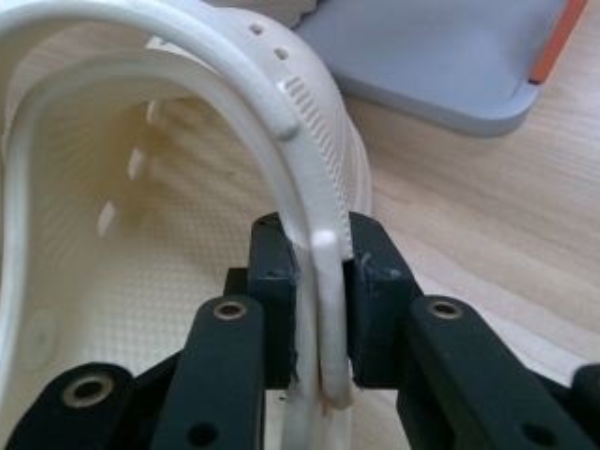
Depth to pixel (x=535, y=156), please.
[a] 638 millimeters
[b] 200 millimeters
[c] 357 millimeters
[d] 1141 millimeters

b

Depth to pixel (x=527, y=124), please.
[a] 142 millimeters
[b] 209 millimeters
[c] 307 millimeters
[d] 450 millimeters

b

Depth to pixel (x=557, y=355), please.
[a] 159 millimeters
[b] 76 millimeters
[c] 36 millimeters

a

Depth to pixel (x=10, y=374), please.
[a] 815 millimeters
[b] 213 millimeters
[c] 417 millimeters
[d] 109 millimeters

d

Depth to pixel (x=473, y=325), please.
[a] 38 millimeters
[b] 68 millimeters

b

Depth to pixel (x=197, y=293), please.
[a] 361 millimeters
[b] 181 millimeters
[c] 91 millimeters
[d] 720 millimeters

b

